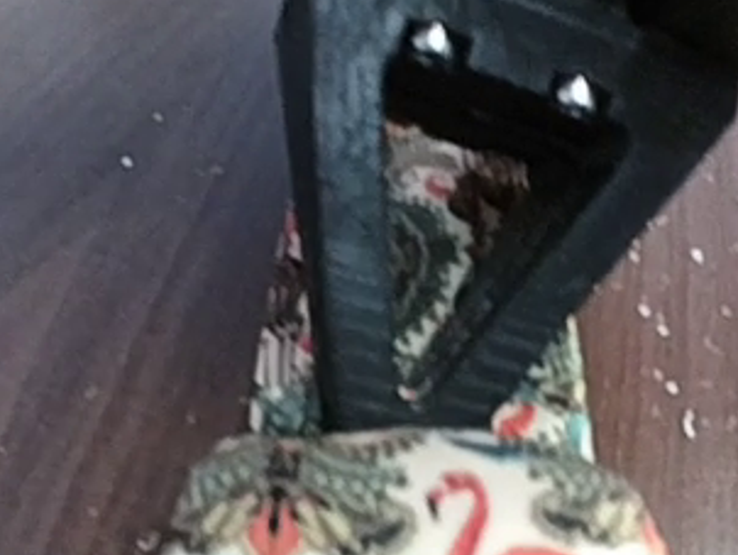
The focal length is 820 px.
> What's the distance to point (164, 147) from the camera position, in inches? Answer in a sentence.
Along the camera's viewing axis, point (164, 147) is 8.3 inches out.
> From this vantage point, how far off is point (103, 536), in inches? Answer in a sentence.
The distance from the camera to point (103, 536) is 5.0 inches.
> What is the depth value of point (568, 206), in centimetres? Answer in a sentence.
The depth of point (568, 206) is 12.0 centimetres.
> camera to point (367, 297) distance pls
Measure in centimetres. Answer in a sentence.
The depth of point (367, 297) is 11.2 centimetres.
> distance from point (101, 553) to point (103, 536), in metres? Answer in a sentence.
The 3D distance between point (101, 553) and point (103, 536) comes to 0.003 metres.
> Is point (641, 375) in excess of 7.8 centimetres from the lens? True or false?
true
